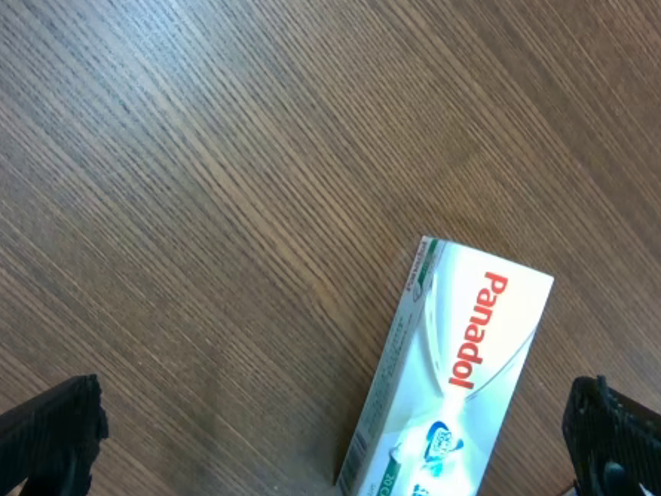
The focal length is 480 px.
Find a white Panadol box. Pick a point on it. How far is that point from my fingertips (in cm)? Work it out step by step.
Where the fingertips would meet: pixel (332, 402), depth ≈ 9.5 cm
White Panadol box: pixel (470, 311), depth ≈ 19.0 cm
Ahead = object depth - fingertip depth = 19.0 - 9.5 = 9.5 cm
Right of the fingertips ≈ 5.3 cm
Down from the fingertips ≈ -0.2 cm
Total distance = √(ahead² + right² + down²) = √(9.5² + 5.3² + (-0.2)²) = 10.9 cm
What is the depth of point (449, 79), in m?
0.21
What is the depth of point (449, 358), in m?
0.19
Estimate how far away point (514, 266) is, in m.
0.19
